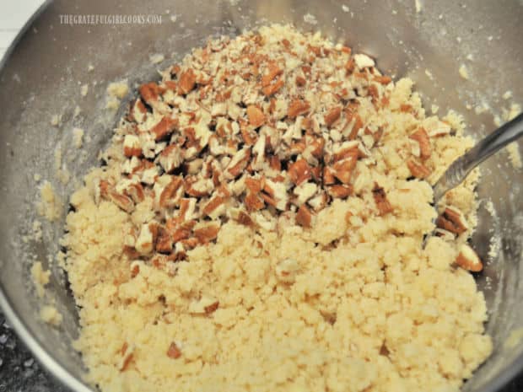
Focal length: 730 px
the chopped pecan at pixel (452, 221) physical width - 0.9 centimeters
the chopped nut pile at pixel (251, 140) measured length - 14.6 centimeters
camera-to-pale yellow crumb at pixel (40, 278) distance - 26.7 centimeters
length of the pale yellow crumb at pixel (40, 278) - 1.3 centimeters
